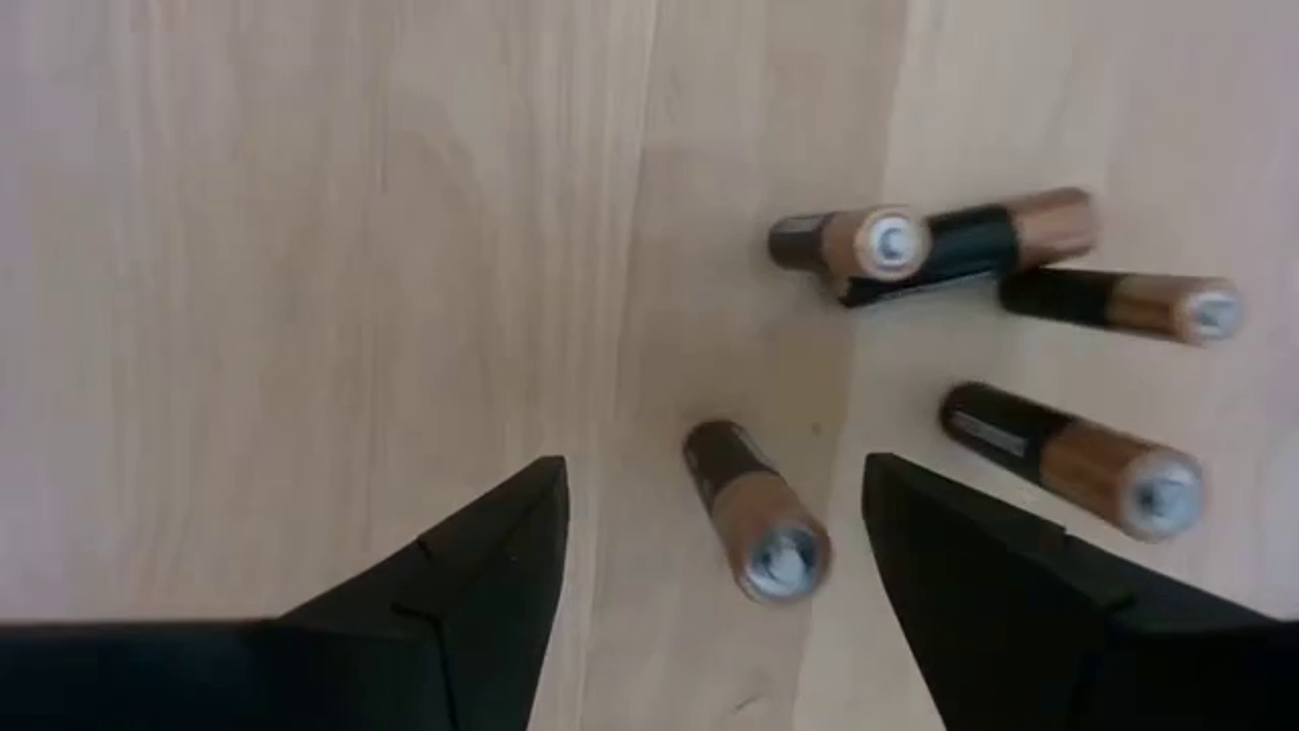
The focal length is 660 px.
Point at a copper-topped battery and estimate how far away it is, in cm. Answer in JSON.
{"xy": [1161, 305], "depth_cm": 9.1}
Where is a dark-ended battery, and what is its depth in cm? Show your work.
Pixel: (1017, 234)
Edge pixels: (953, 213), (967, 278)
Apparent size = √((967 − 953)² + (278 − 213)²) = 66 px
Real size ≈ 1.2 cm
Distance = focal length × real size ÷ apparent size = 660 × 1.2 ÷ 66 = 12.0 cm
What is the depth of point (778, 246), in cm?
11.6
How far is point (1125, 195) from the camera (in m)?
0.12
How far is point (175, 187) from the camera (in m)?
0.11
